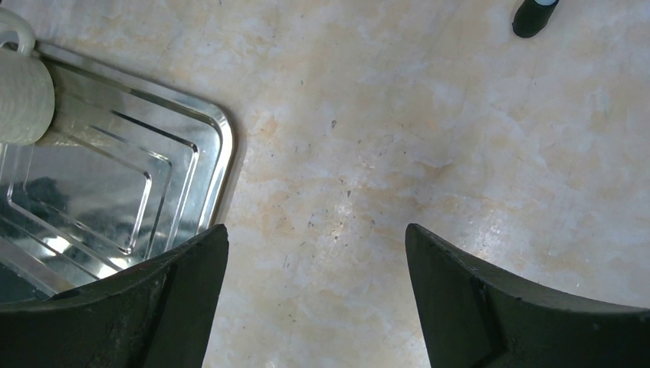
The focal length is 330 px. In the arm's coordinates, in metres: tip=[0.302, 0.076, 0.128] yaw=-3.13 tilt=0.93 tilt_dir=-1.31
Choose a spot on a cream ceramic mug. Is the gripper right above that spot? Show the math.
Cream ceramic mug: pixel (25, 78)
Where the gripper would land: (364, 216)
Gap right in the picture ≈ -0.351 m
Gap up in the picture ≈ 0.136 m
Picture right, in the arm's axes = (cos(yaw), sin(yaw)) = (cos(-3.13), sin(-3.13)) = (-1.000, -0.012)
Picture up, in the arm's axes = (-sin(yaw), cos(yaw)) = (0.012, -1.000)
Move = gap right × picture right + gap up × picture up = -0.351 × (-1.000, -0.012) + 0.136 × (0.012, -1.000) = (0.353, -0.132) m
Goal = tip + move = (0.302, 0.076) + (0.353, -0.132) = (0.655, -0.056) m
Length of the move = √(0.353² + (-0.132)²) = 0.377 m
Lined up (within 0.02 m)? 0.377 ≥ 0.02, so no
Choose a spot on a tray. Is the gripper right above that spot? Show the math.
Tray: pixel (111, 189)
Where the gripper would land: (364, 216)
Gap right in the picture ≈ -0.266 m
Gap up in the picture ≈ 0.020 m
Picture right, in the arm's axes = (cos(yaw), sin(yaw)) = (cos(-3.13), sin(-3.13)) = (-1.000, -0.012)
Picture up, in the arm's axes = (-sin(yaw), cos(yaw)) = (0.012, -1.000)
Move = gap right × picture right + gap up × picture up = -0.266 × (-1.000, -0.012) + 0.020 × (0.012, -1.000) = (0.266, -0.017) m
Goal = tip + move = (0.302, 0.076) + (0.266, -0.017) = (0.568, 0.059) m
Length of the move = √(0.266² + (-0.017)²) = 0.267 m
Lined up (within 0.02 m)? 0.267 ≥ 0.02, so no
